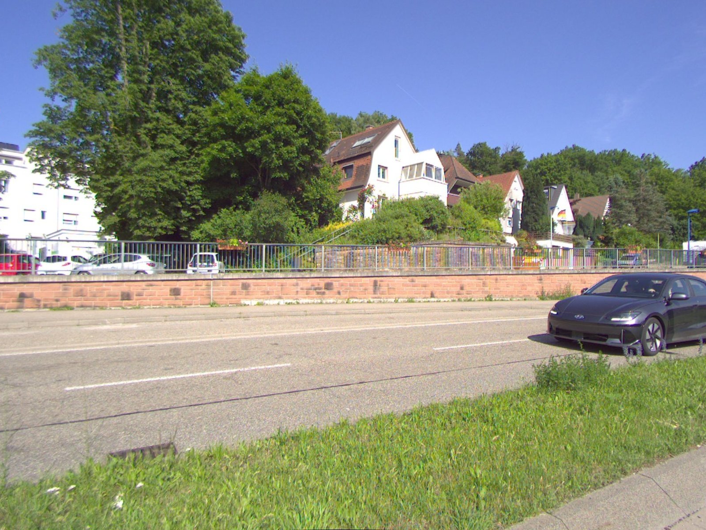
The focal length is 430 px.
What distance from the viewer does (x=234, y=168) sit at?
27254 mm

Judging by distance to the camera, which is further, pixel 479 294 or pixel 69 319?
pixel 479 294

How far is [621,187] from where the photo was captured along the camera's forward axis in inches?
2847

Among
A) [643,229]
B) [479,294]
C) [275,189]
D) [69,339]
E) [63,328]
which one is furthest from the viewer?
[643,229]

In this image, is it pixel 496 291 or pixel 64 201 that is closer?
pixel 496 291

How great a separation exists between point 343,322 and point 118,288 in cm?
750

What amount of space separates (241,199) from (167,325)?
1994 cm

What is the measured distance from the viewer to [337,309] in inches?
544

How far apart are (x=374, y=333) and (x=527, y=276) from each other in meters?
13.3

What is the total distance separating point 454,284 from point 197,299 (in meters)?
10.6

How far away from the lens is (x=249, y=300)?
50.4 feet

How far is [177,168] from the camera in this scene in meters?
29.1

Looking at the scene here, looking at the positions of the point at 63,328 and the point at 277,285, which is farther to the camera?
the point at 277,285

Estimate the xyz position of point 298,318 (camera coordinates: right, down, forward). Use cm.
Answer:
(-149, 140, 1189)

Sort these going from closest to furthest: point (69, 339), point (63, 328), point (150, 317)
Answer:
point (69, 339), point (63, 328), point (150, 317)

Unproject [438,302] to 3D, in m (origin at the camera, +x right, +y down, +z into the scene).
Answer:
(3.15, 1.32, 16.04)

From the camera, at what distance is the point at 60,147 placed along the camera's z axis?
2521 centimetres

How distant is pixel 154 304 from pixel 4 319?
14.2 feet

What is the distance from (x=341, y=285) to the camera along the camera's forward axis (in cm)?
1691

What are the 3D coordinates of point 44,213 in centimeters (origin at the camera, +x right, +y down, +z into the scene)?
(-3380, -540, 4712)

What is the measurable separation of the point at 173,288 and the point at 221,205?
15530mm

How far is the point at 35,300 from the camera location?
1235 cm

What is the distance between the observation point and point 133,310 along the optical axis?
12.0 m
